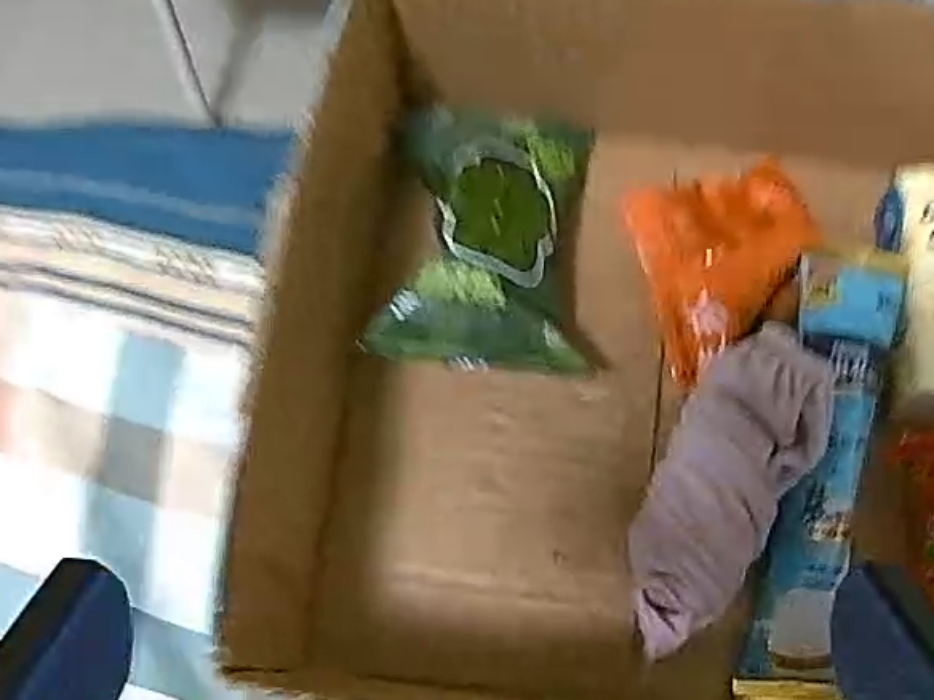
When the brown cardboard box seen at x=429, y=531 is moved to the purple fuzzy cloth seen at x=757, y=416, is the motion up or down in the image?
up
The purple fuzzy cloth seen at x=757, y=416 doesn't move. Which way, right or left, does the brown cardboard box seen at x=429, y=531 need to travel in the image to reach it?
right
